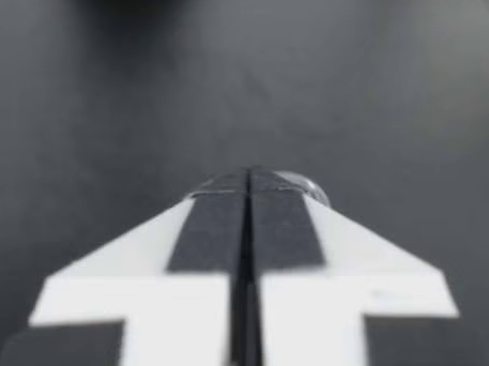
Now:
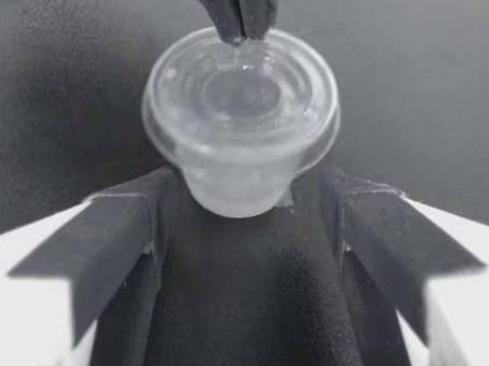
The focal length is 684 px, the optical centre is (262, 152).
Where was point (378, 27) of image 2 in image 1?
[356, 186]
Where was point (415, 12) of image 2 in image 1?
[376, 180]
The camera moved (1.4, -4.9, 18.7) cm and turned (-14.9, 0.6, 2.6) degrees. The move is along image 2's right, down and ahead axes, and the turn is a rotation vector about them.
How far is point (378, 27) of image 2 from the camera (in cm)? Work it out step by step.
In image 1: (356, 186)
Lens distortion: small
With the camera's turn undone = (356, 186) rotated by (14.9, -0.6, -2.6) degrees = (348, 2)
Shift in x = 348 - 378 = -30 px
Pixels from centre = 348 - 262 = 86 px
Depth = (focal length * move right - pixels from centre * move ahead) / shift = (684 * 1.4 - 86 * 18.7) / (-30) = (957.6 - 1608.2) / (-30) = -650.6 / (-30) = 21.7 cm
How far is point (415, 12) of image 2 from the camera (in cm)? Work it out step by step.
In image 1: (376, 180)
Lens distortion: small
With the camera's turn undone = (376, 180) rotated by (14.9, -0.6, -2.6) degrees = (368, -5)
Shift in x = 368 - 415 = -47 px
Pixels from centre = 368 - 262 = 106 px
Depth = (focal length * move right - pixels from centre * move ahead) / shift = (684 * 1.4 - 106 * 18.7) / (-47) = (957.6 - 1982.2) / (-47) = -1024.6 / (-47) = 21.8 cm
